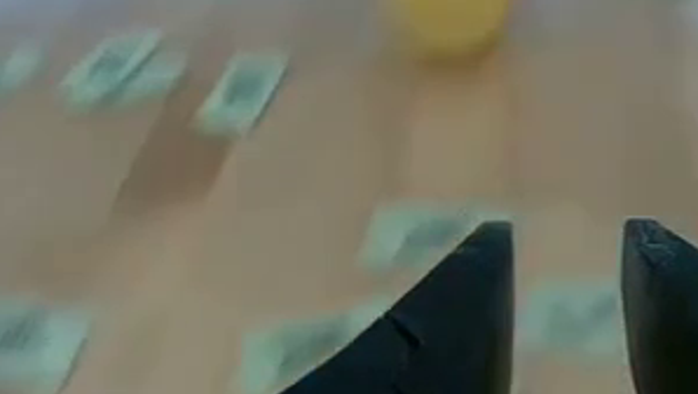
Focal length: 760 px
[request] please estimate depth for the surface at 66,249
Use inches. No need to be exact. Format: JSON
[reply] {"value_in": 15}
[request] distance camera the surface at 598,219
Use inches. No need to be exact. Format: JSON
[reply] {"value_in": 13}
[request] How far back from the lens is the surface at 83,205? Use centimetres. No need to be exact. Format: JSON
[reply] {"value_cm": 39}
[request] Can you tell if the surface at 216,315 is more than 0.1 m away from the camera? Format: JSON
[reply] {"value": true}
